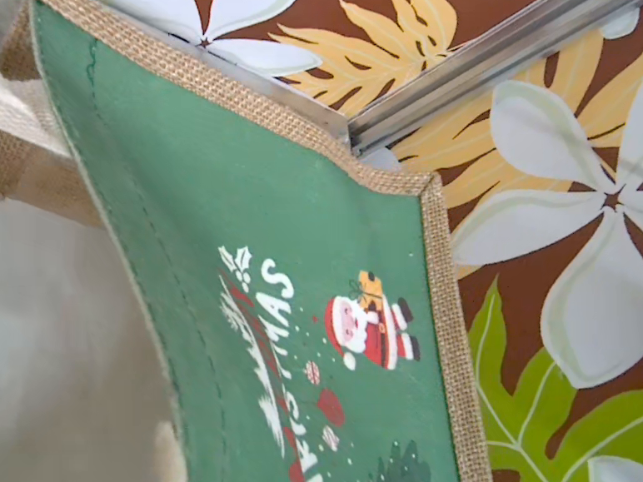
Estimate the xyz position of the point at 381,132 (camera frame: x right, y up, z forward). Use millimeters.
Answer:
(57, 110, 650)

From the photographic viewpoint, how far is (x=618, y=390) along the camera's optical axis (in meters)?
0.478

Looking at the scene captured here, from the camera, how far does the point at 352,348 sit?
0.219 meters

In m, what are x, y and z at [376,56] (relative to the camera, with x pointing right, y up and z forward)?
(0.047, 0.166, 0.574)

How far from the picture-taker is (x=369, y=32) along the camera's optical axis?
0.542 meters

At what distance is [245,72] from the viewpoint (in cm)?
54.8

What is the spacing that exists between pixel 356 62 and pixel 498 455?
0.351 m

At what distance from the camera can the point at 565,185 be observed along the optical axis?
533mm

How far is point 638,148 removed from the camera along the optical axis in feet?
1.656

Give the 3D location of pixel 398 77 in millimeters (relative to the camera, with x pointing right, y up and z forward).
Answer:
(71, 156, 614)

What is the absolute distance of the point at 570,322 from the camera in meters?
0.508

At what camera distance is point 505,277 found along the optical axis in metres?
0.552

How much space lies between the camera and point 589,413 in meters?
0.486
